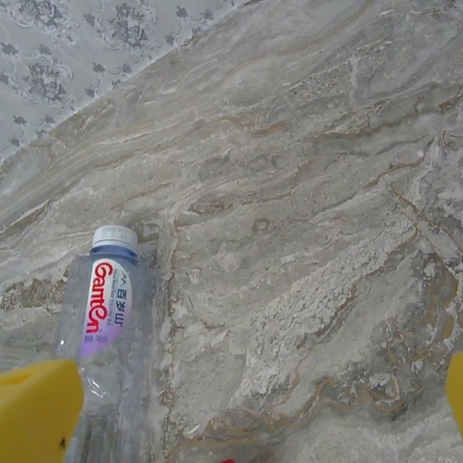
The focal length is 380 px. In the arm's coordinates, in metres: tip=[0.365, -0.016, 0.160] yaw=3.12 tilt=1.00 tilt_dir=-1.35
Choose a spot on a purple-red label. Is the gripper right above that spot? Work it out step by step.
Purple-red label: at (109, 299)
Spot straight below the gripper: (355, 410)
Offset right in the picture ≈ -0.139 m
Offset up in the picture ≈ 0.068 m
Picture right, in the arm's axes = (cos(yaw), sin(yaw)) = (cos(3.12), sin(3.12)) = (-1.000, 0.022)
Picture up, in the arm's axes = (-sin(yaw), cos(yaw)) = (-0.022, -1.000)
Move = offset right × picture right + offset up × picture up = -0.139 × (-1.000, 0.022) + 0.068 × (-0.022, -1.000) = (0.138, -0.071) m
New position = tip + move = (0.365, -0.016) + (0.138, -0.071) = (0.503, -0.087) m
Length of the move = √(0.138² + (-0.071)²) = 0.155 m
Lined up (within 0.02 m)? 0.155 ≥ 0.02, so no
